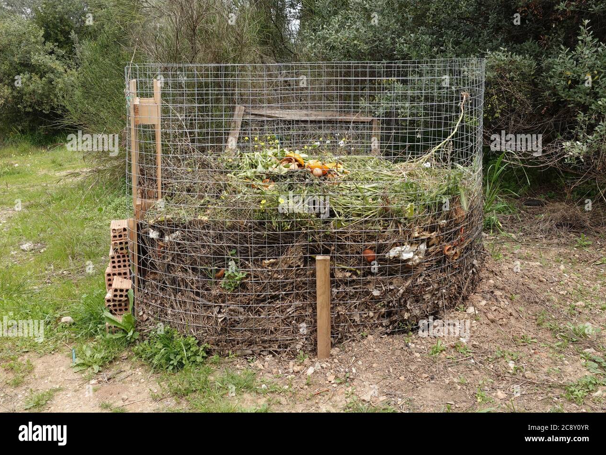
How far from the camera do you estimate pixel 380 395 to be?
137 inches

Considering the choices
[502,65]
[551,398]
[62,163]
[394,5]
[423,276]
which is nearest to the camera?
[551,398]

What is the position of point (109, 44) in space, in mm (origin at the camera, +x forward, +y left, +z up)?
(8809, 3099, 2912)

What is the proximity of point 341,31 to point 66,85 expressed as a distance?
6.23 meters

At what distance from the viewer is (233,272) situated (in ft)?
12.6

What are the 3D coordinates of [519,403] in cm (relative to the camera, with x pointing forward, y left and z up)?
(341, -134, -109)

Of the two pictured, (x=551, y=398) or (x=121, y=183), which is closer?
(x=551, y=398)

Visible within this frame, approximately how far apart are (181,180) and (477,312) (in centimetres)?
251

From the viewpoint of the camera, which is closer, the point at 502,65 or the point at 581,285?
the point at 581,285

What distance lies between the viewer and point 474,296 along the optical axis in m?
4.54

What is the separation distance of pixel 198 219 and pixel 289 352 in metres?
1.15

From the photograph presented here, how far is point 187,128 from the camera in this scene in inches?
265

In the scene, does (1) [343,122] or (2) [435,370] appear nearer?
(2) [435,370]

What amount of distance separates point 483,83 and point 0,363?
181 inches

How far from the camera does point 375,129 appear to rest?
6.72 meters

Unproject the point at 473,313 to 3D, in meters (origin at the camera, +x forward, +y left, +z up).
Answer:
(4.33, -1.34, -0.68)

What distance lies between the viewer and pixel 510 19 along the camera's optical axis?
695cm

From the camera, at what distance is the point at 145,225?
13.7ft

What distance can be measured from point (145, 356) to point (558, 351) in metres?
2.98

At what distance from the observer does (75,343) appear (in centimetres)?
433

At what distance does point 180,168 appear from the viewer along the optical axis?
4.05m

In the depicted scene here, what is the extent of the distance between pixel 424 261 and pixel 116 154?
5618 millimetres

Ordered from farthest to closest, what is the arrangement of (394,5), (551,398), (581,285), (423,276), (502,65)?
(394,5)
(502,65)
(581,285)
(423,276)
(551,398)
